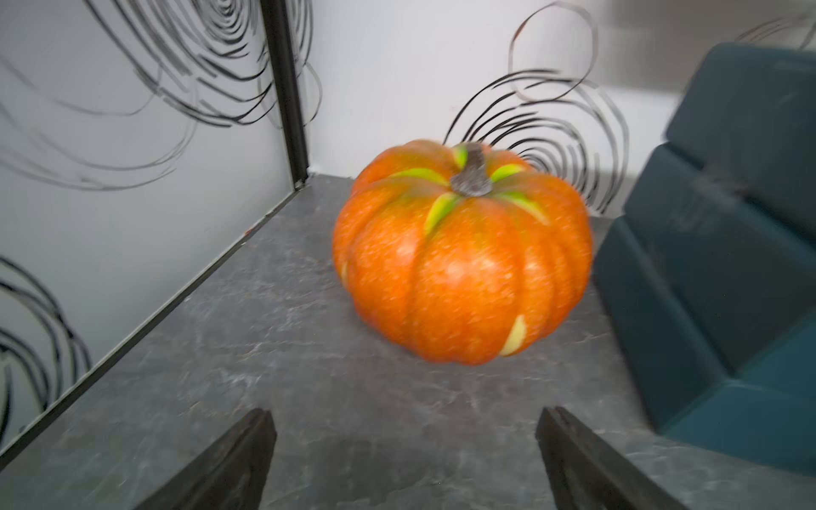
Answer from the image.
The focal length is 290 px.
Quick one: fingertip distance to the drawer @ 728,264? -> 22.9 centimetres.
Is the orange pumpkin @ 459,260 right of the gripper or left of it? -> Right.
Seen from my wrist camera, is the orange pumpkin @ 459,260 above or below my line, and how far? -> 0.5 centimetres up.
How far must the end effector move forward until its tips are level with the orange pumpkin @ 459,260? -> 9.9 centimetres.
